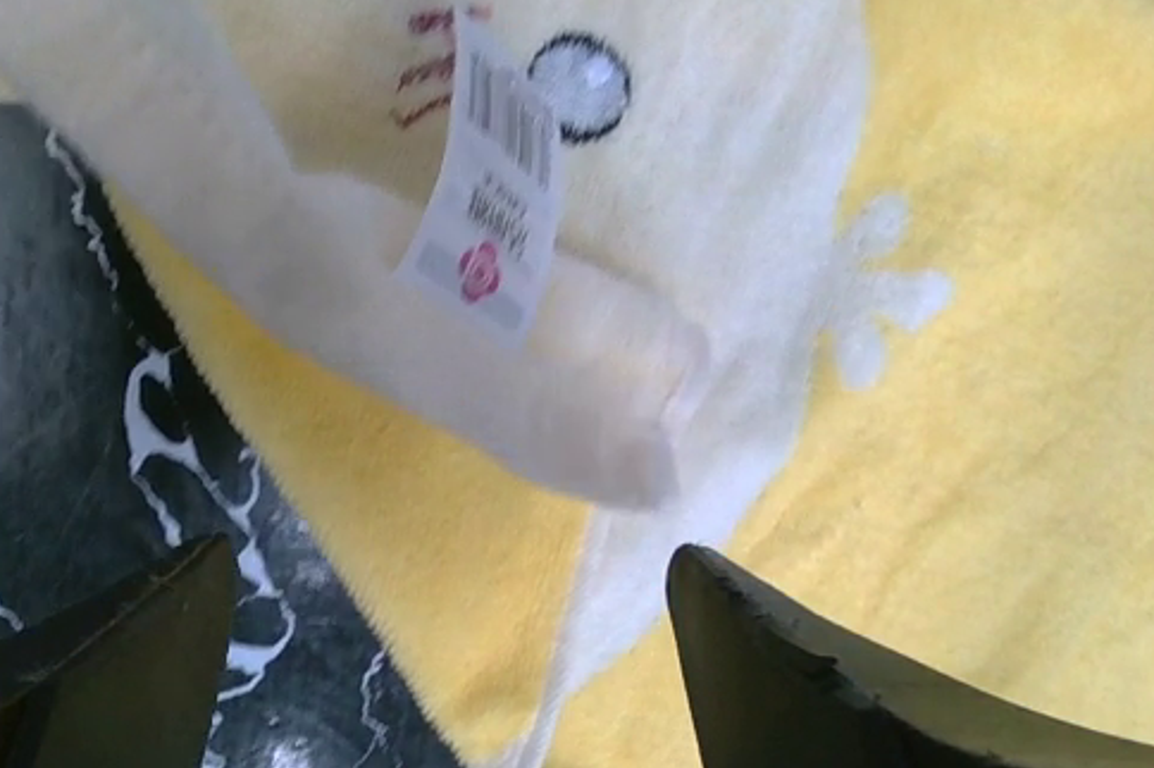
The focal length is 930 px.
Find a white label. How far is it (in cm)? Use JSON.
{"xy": [485, 246], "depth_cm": 15.7}
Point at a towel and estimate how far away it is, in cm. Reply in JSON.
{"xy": [892, 134], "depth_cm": 18.6}
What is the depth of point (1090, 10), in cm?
18.7
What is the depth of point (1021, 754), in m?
0.07
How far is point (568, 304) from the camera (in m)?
0.18
